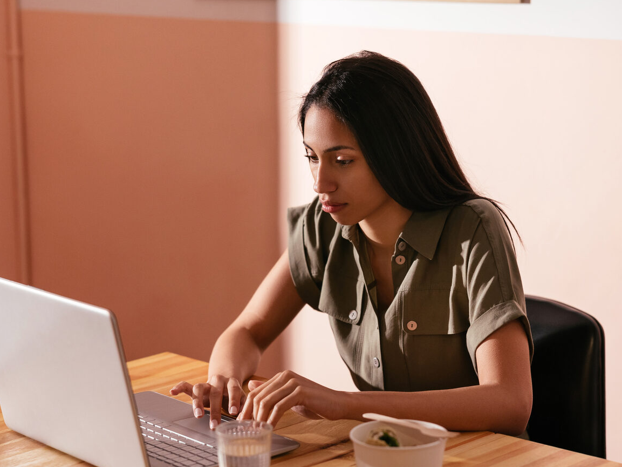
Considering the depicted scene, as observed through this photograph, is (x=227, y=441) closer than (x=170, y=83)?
Yes

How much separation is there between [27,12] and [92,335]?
225 cm

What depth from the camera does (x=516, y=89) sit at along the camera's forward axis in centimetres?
219

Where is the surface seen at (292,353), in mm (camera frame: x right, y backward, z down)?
(-57, -2820, 364)

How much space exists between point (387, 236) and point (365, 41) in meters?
0.94

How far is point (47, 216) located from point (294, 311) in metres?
1.58

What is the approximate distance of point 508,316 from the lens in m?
1.46

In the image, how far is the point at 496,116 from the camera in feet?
7.36

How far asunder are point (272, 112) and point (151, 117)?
17.1 inches

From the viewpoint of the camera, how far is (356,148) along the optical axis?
1587 millimetres

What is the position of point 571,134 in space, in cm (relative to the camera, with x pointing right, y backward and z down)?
(60, -211, -23)

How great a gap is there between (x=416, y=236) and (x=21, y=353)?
2.29ft

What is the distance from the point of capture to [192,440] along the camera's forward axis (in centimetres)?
131

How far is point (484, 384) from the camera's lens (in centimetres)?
142

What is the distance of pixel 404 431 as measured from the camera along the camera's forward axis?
1.16 metres

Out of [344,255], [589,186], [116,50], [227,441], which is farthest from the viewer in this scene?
[116,50]

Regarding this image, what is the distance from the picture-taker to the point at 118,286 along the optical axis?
3.09m

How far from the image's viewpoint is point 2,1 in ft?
9.99

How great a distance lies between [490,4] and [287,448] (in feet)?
4.35

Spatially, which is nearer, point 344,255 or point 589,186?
point 344,255

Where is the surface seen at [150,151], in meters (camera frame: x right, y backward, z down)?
(-0.50, -2.95, -0.26)

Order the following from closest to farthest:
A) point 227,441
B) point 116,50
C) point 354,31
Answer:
point 227,441 < point 354,31 < point 116,50
